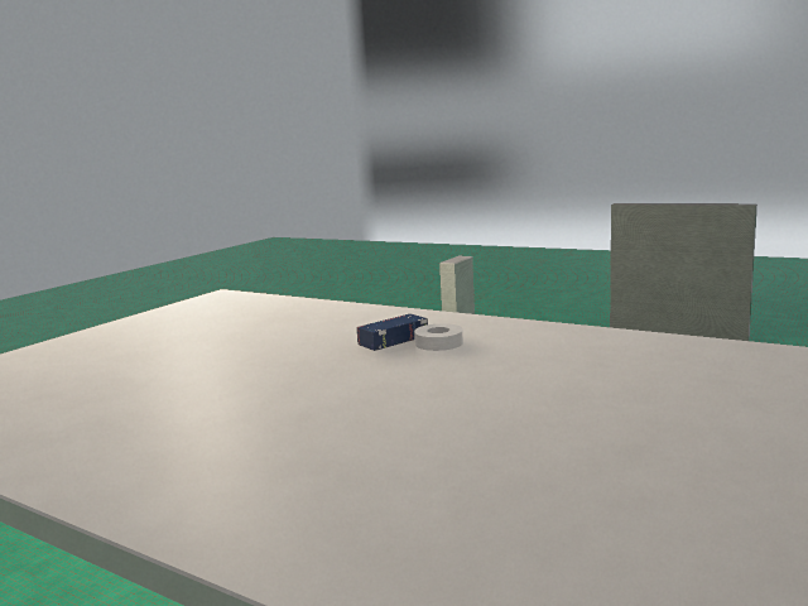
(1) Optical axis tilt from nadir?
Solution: 76°
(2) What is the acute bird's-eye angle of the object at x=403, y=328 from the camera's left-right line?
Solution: 37°
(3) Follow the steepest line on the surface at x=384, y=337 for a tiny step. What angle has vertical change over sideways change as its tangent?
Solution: 89°
